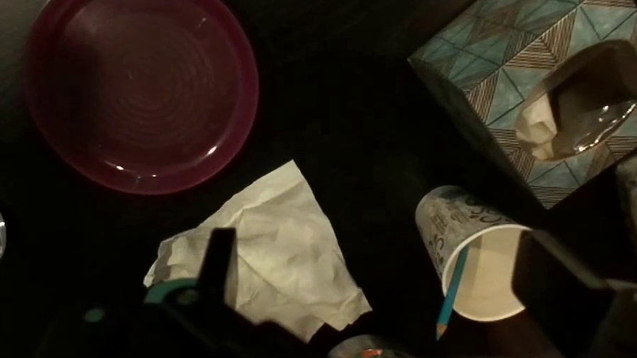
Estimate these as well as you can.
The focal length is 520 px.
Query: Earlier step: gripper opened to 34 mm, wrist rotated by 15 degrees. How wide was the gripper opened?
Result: 34 mm
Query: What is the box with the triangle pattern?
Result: a tissue box
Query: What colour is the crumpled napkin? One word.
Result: white
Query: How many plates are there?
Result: one plate
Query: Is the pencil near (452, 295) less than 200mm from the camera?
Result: nope
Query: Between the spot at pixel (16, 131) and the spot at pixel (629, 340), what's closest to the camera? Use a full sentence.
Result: When the spot at pixel (16, 131) and the spot at pixel (629, 340) are compared by distance to the camera, the closer is the spot at pixel (629, 340).
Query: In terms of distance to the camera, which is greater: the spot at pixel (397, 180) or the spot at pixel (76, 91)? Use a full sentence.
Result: Looking at the spot at pixel (397, 180) and the spot at pixel (76, 91), the one further back is the spot at pixel (397, 180).
